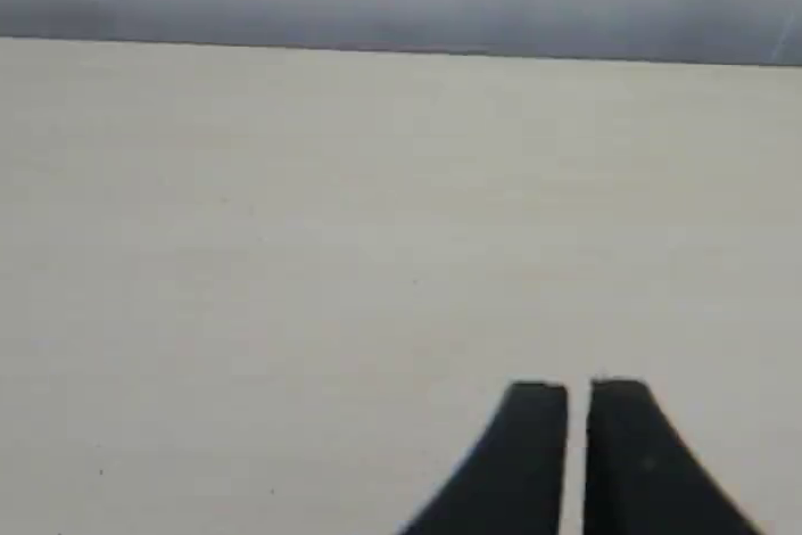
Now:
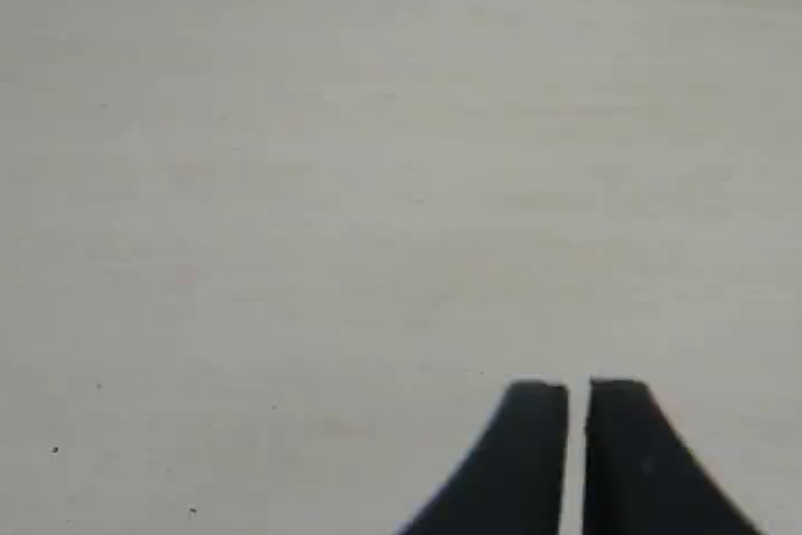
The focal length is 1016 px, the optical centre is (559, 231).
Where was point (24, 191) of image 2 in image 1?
[31, 279]
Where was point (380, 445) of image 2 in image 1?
out of view
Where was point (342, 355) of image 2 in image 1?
[345, 442]
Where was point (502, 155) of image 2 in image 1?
[498, 235]
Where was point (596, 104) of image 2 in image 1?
[589, 181]
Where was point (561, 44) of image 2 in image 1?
[554, 122]
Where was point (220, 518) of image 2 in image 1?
out of view
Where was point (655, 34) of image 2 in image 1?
[646, 110]
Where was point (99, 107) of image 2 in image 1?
[104, 192]
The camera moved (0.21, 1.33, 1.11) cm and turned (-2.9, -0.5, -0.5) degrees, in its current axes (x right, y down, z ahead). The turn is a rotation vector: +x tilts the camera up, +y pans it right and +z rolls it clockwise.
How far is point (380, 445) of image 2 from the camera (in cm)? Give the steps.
In image 1: out of view, so can't triangulate
Depth ≈ 33.9 cm
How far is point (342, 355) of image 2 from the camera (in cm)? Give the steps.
In image 1: (345, 442)
Lens distortion: small
Corrected for the turn = (345, 442) rotated by (2.9, 0.5, 0.5) degrees = (355, 387)
Parallax in y = 387 − 355 = 32 px
Pixels from centre = 387 − 231 = 156 px
Depth = (focal length × move down − pixels from centre × move ahead) / parallax = (1016 × 1.33 − 156 × 1.11) / 32 = (1351.28 − 173.16) / 32 = 1178.12 / 32 = 36.8 cm
